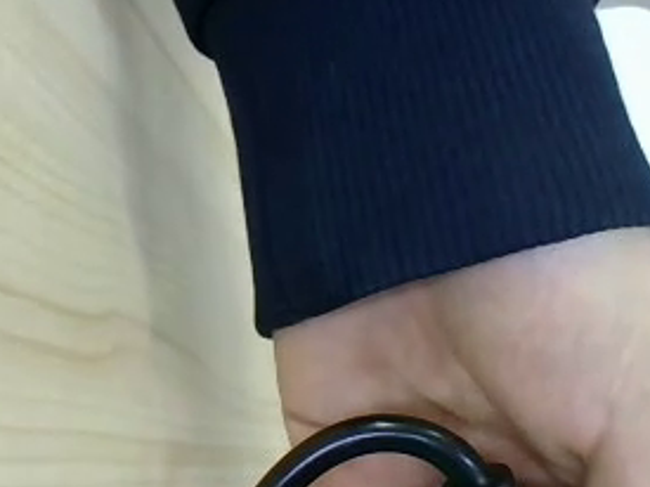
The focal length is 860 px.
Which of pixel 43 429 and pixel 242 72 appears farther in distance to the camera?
pixel 242 72

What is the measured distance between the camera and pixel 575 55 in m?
0.148

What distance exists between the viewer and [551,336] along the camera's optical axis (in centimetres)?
13.8

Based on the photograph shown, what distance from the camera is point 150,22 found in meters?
0.210

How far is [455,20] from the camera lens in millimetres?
150

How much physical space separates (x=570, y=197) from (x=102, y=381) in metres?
0.085

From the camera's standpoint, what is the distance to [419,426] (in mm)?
129

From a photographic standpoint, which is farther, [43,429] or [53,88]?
[53,88]

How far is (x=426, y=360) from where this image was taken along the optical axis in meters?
0.153

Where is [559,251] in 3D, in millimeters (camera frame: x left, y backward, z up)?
(-39, -138, -1)

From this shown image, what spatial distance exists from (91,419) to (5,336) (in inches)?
1.10

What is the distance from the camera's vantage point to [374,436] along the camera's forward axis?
130 millimetres

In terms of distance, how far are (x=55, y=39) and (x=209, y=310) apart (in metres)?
0.094

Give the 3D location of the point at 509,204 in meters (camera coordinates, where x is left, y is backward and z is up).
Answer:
(-0.030, -0.139, 0.007)

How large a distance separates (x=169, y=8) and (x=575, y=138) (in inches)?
5.21

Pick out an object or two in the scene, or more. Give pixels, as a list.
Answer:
- cable (299, 466)

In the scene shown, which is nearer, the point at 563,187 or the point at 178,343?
the point at 563,187

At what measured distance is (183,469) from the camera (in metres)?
0.175
